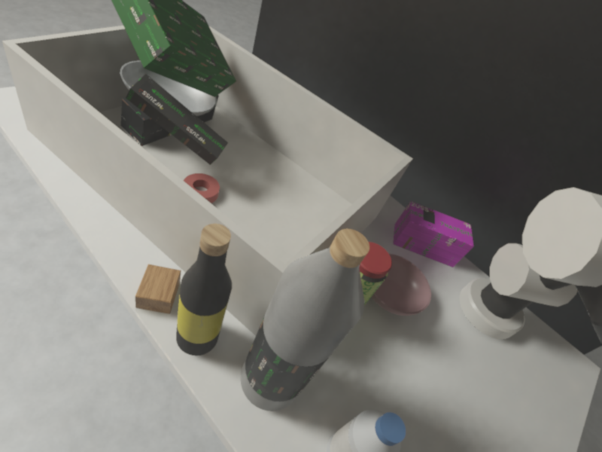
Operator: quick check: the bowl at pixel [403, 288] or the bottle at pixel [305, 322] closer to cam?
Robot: The bottle
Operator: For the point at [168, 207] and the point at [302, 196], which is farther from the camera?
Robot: The point at [302, 196]
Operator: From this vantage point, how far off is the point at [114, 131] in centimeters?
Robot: 53.1 centimetres
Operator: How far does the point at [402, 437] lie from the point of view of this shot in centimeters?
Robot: 39.7 centimetres
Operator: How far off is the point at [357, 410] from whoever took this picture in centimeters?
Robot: 53.8 centimetres
